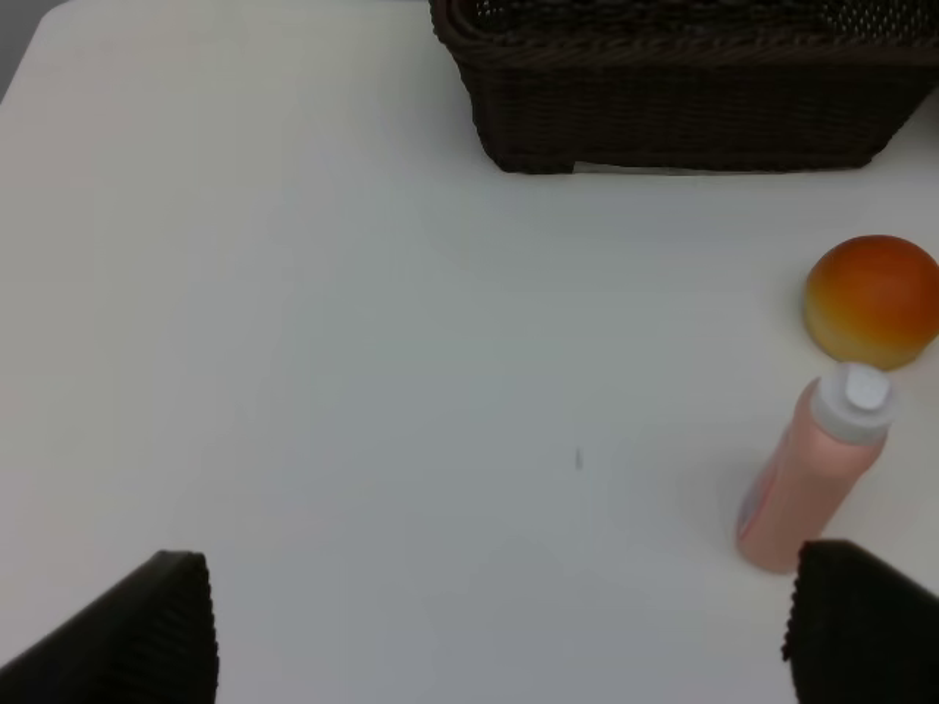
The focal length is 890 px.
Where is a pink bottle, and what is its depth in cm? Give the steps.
Pixel: (812, 470)
Opposite edges: (776, 445), (852, 487)
Size in the image = √((852 − 776)² + (487 − 445)²) = 87 px
Real size ≈ 3.1 cm
Distance = focal length × real size / size in the image = 890 × 3.1 / 87 = 31.7 cm
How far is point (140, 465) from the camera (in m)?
0.417
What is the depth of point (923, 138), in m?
0.577
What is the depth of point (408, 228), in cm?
51.9
